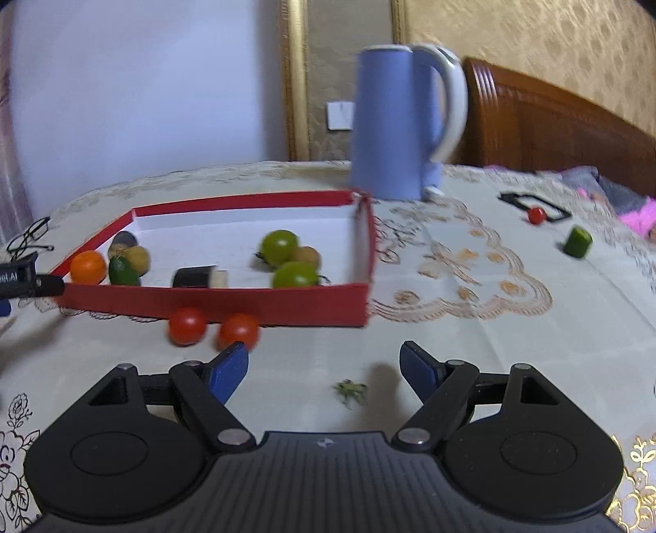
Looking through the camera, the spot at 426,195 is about 16.6 inches away.
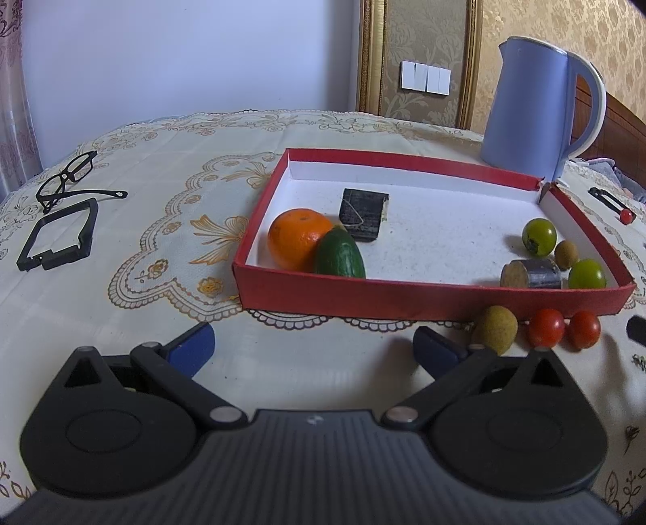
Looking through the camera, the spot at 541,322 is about 5.4 inches away.
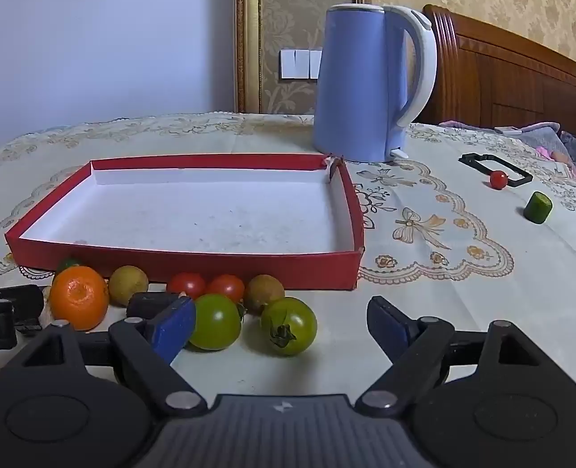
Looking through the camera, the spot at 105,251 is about 8.7 inches away.
